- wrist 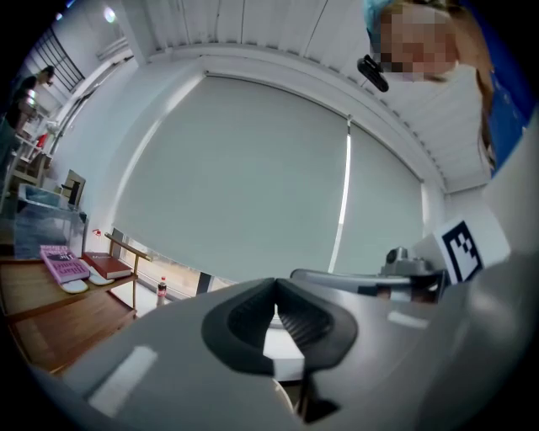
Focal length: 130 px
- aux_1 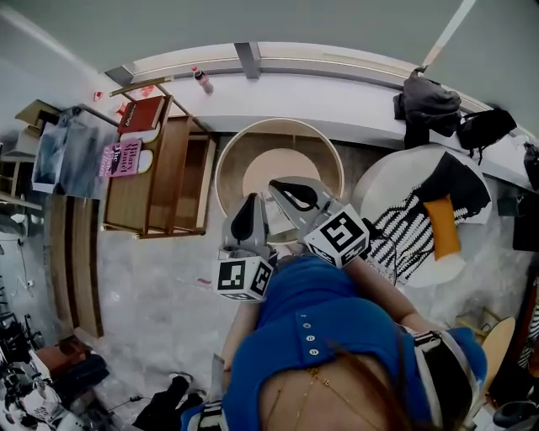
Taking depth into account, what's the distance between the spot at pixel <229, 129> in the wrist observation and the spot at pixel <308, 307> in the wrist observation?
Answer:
44.7 inches
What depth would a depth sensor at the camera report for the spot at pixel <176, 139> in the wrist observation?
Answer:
The spot at pixel <176, 139> in the wrist observation sits about 30.0 inches away.
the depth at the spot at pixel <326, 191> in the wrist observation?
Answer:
Looks like 36.5 inches.
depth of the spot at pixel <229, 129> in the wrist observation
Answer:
It's 33.5 inches away.
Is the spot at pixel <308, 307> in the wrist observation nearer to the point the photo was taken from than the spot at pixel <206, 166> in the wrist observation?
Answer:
Yes.
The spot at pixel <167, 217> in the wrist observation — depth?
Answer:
Depth: 27.2 inches.
